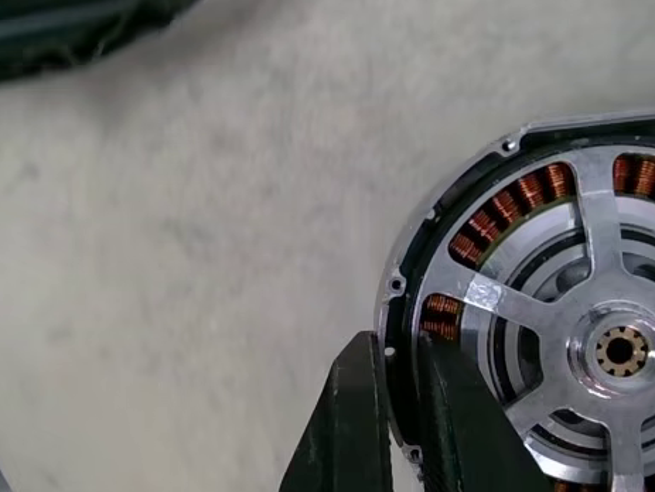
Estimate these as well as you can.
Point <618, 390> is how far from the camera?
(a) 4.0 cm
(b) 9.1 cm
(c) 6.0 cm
b
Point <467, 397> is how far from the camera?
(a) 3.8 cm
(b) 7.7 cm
b
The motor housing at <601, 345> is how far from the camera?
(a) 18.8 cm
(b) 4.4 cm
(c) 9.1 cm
c
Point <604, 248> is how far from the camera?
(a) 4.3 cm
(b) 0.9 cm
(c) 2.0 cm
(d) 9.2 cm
d
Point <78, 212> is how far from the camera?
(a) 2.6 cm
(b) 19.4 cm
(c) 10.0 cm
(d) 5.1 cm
b
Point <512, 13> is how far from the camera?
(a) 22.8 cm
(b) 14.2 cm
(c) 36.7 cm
b
